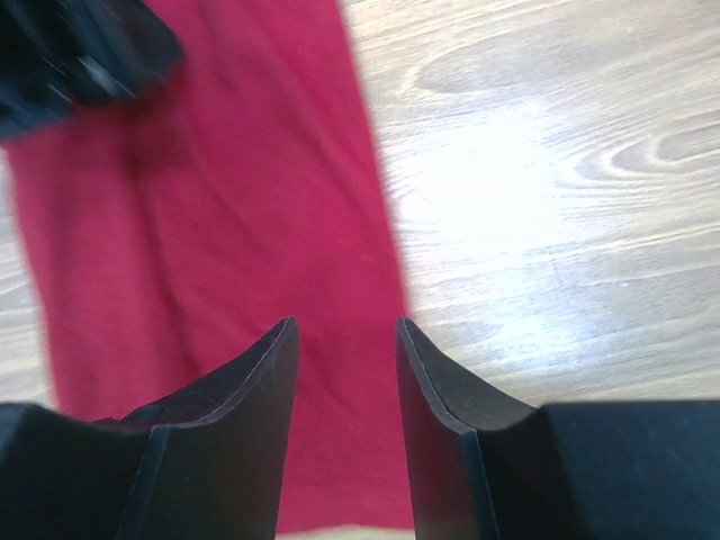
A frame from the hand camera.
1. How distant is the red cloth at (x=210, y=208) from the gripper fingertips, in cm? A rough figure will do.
15 centimeters
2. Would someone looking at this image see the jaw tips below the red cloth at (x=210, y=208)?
yes
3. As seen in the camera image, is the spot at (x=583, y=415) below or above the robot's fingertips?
below
